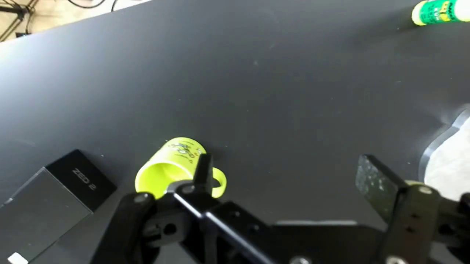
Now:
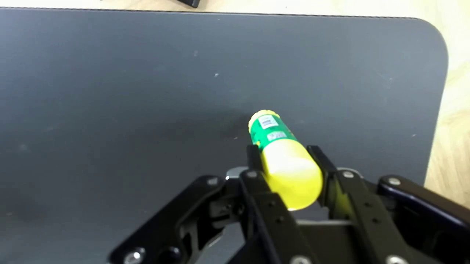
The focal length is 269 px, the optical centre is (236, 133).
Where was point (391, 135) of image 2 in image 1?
out of view
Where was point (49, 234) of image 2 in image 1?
[267, 124]
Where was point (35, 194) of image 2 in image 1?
[259, 97]
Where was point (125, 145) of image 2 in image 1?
[314, 51]
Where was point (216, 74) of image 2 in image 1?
out of view
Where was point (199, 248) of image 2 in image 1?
on the gripper
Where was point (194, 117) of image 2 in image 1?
[361, 20]
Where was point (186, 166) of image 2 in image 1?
[357, 60]
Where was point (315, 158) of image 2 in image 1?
on the gripper
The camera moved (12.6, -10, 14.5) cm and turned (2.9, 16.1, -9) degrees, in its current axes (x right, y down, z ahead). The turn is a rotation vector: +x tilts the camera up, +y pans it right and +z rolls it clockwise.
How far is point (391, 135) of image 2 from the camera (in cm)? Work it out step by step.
Match in image 1: out of view, so can't triangulate
Depth ≈ 31.0 cm
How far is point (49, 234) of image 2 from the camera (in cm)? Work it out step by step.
Match in image 1: (267, 124)
Lens distortion: small
Corrected for the turn = (267, 124) rotated by (-2.9, -16.1, 9) degrees = (191, 137)
Disparity in x = 191 - 49 = 142 px
Pixels from centre = 191 - 236 = -45 px
Depth = (focal length * move right - pixels from centre * move ahead) / disparity = (269 * 12.6 - (-45) * 14.5) / 142 = (3389.4 - (-652.5)) / 142 = 4041.9 / 142 = 28.5 cm
